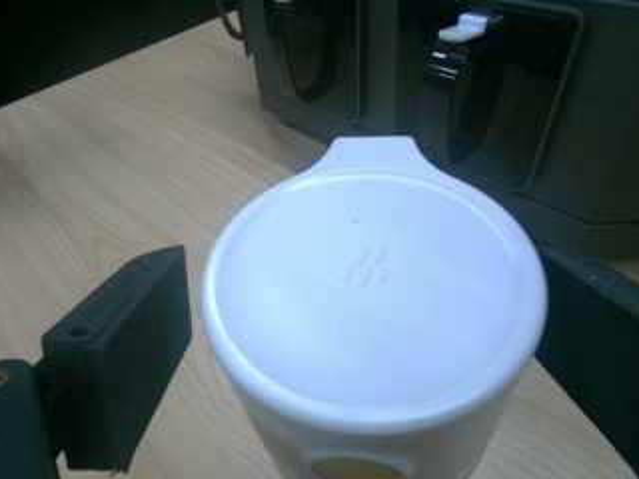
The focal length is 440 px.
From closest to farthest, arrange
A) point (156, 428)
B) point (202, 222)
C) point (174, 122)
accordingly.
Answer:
1. point (156, 428)
2. point (202, 222)
3. point (174, 122)

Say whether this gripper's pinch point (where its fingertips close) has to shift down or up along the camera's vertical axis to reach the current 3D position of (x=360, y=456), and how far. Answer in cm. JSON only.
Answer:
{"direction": "down", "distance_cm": 2.6}

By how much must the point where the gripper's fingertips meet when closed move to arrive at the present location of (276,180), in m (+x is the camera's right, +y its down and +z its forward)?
(-0.044, -0.055, 0.247)

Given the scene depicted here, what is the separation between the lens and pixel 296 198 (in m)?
0.093

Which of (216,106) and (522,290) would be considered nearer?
(522,290)

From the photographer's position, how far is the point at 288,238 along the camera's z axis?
0.282 feet

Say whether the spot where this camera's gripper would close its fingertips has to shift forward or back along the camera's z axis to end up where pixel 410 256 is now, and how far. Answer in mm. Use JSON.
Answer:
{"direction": "back", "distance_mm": 32}

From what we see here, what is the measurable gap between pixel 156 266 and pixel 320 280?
0.035m

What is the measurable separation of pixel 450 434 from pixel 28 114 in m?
0.606

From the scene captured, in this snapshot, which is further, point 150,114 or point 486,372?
point 150,114

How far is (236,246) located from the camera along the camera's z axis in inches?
3.35

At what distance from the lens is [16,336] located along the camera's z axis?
268 millimetres

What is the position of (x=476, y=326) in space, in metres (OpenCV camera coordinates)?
(0.025, 0.014, 0.070)

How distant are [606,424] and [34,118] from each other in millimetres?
602

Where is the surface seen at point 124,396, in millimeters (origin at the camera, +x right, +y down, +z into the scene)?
(-33, 27, 73)

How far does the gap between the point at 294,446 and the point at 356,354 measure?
0.018 meters

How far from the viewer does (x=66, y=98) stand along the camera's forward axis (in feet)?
1.759

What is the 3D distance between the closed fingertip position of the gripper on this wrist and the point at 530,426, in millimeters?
144

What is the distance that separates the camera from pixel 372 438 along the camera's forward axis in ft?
0.202

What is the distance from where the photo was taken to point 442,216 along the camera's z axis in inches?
3.42

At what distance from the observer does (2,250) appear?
33.5 cm

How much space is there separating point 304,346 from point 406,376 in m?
0.016

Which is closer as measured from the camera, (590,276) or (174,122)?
(590,276)

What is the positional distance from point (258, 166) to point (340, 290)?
0.315 m

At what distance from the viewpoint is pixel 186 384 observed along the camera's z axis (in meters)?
0.233

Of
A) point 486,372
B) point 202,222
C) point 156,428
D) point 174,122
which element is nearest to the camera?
point 486,372

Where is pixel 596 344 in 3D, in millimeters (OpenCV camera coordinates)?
(52, 20, 81)
